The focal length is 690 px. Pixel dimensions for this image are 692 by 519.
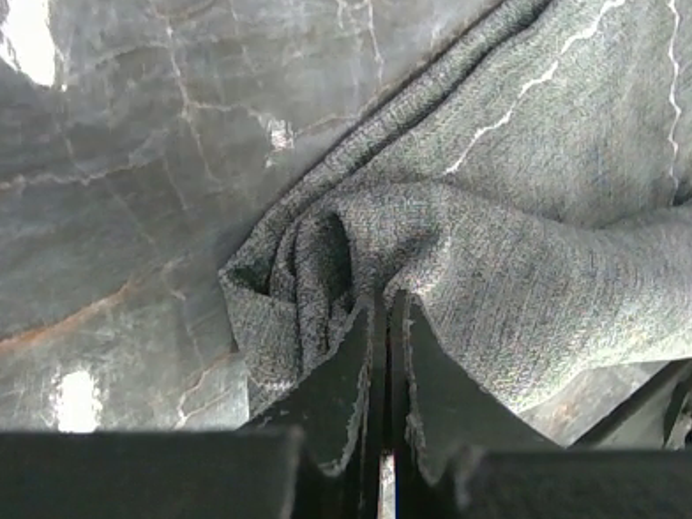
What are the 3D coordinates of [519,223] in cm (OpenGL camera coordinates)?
(4.9, 1.0, -19.1)

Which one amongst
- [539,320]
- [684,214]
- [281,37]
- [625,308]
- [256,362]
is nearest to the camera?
[281,37]

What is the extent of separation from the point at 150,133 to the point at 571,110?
0.139 m

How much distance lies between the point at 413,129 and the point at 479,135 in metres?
0.026

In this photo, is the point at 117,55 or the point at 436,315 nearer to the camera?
the point at 117,55

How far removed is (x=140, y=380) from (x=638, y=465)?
0.131 m

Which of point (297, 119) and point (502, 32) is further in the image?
point (502, 32)

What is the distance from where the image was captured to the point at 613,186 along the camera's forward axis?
0.254 meters

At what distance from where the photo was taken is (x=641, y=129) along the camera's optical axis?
0.253 m

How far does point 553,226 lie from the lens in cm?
20.2

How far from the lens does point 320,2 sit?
13.7cm

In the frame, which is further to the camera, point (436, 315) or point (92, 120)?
point (436, 315)

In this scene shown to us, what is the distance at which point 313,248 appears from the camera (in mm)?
158

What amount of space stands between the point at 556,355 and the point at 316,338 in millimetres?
68

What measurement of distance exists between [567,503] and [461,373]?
6.6 centimetres

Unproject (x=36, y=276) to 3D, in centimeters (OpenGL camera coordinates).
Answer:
(-5.3, -0.3, -12.4)

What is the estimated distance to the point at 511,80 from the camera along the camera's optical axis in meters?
0.184

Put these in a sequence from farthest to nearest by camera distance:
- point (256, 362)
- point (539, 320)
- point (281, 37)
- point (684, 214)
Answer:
1. point (684, 214)
2. point (539, 320)
3. point (256, 362)
4. point (281, 37)

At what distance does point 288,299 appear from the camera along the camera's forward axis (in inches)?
6.24

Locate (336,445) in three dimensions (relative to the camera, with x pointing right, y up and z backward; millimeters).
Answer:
(-1, -19, -73)

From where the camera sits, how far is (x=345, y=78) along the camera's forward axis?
0.150 m

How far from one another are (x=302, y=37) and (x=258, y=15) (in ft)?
0.039

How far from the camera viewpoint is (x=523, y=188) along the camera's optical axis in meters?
0.212
